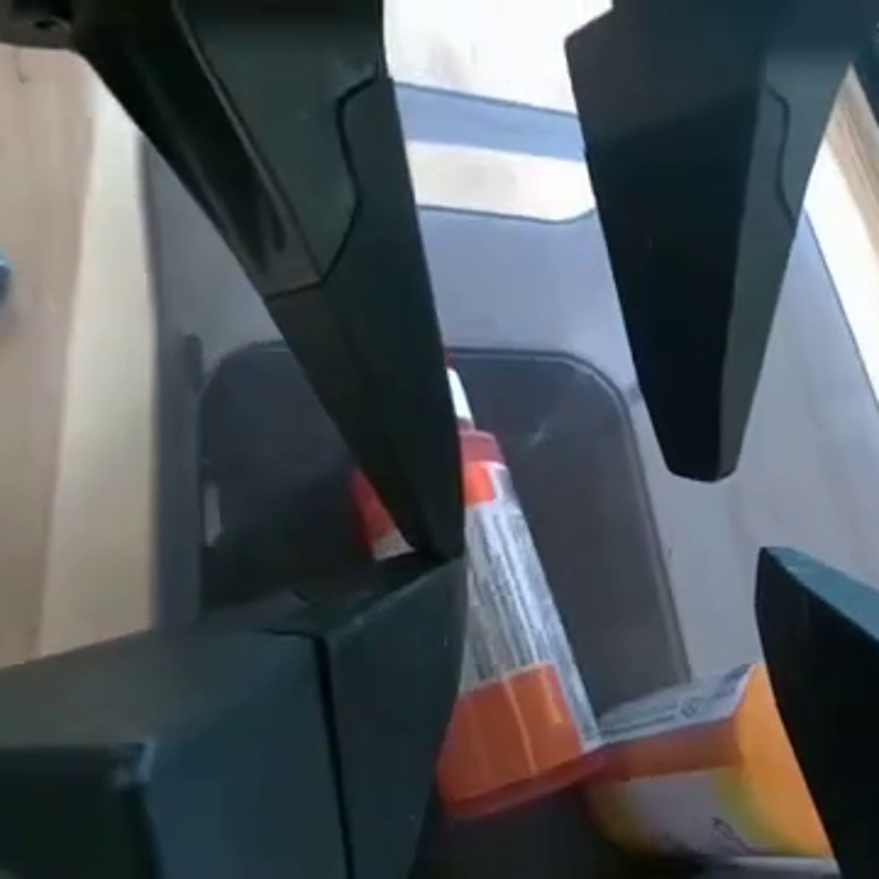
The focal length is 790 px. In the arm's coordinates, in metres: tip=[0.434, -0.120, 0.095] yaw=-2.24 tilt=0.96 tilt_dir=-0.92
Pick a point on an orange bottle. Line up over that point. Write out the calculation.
Orange bottle: at (518, 753)
Where the gripper would land: (505, 677)
Gap right in the picture ≈ 0.003 m
Gap up in the picture ≈ -0.014 m
Picture right, in the arm's axes = (cos(yaw), sin(yaw)) = (cos(-2.24), sin(-2.24)) = (-0.620, -0.784)
Picture up, in the arm's axes = (-sin(yaw), cos(yaw)) = (0.784, -0.620)
Move = gap right · picture right + gap up · picture up = 0.003 · (-0.620, -0.784) + (-0.014) · (0.784, -0.620) = (-0.013, 0.006) m
New position = tip + move = (0.434, -0.120) + (-0.013, 0.006) = (0.421, -0.114) m
Length of the move = √((-0.013)² + 0.006²) = 0.014 m
Lined up before moving (within 0.02 m)? 0.014 < 0.02, so yes
